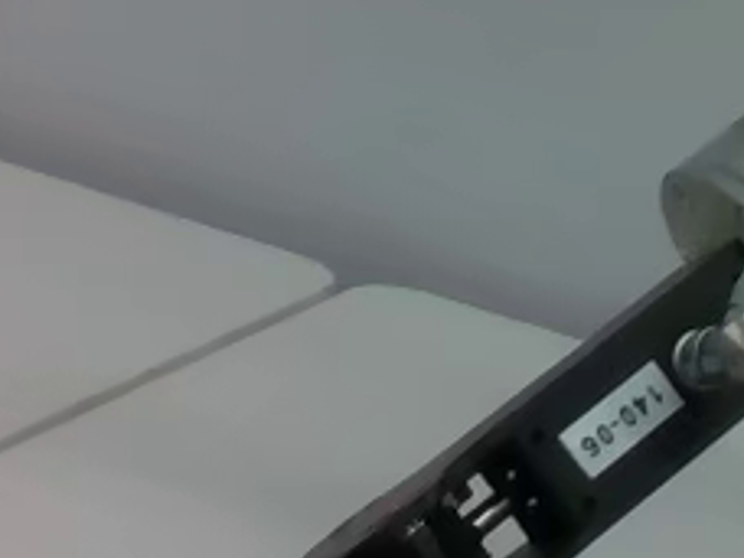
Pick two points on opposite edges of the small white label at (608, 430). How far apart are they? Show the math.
Physical size ≈ 2.5 cm
Edge pixels: (573, 459), (667, 383)
Apparent size = √((667 − 573)² + (459 − 383)²) = 121 px
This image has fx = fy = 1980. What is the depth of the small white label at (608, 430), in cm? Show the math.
Depth = focal length × physical size ÷ apparent size = 1980 × 2.5 ÷ 121 = 40.9 cm
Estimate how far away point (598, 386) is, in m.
0.394
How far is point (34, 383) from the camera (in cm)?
69.4
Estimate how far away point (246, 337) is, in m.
0.790
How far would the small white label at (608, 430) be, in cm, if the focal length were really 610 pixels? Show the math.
Depth = focal length × physical size ÷ apparent size = 610 × 2.5 ÷ 121 = 12.6 cm
